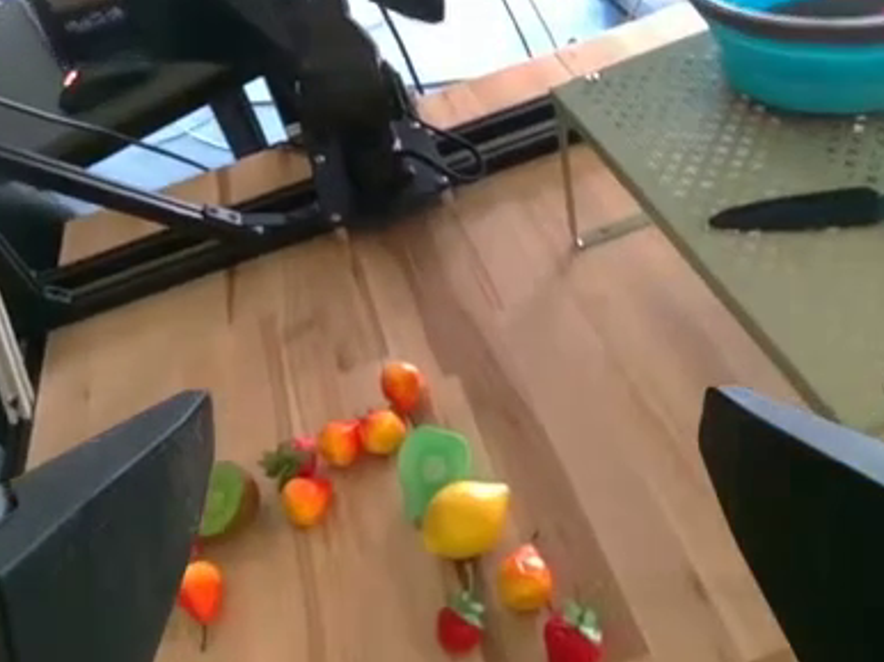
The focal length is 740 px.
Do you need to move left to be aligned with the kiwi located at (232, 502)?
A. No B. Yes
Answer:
B
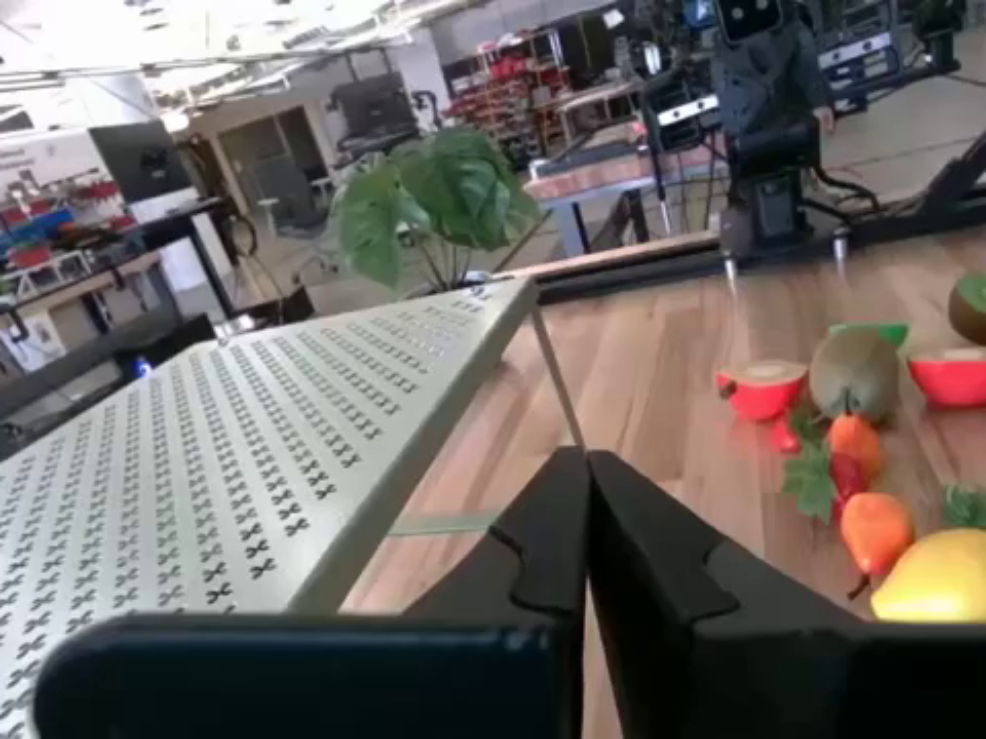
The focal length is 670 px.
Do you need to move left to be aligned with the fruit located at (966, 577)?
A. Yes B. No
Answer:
B
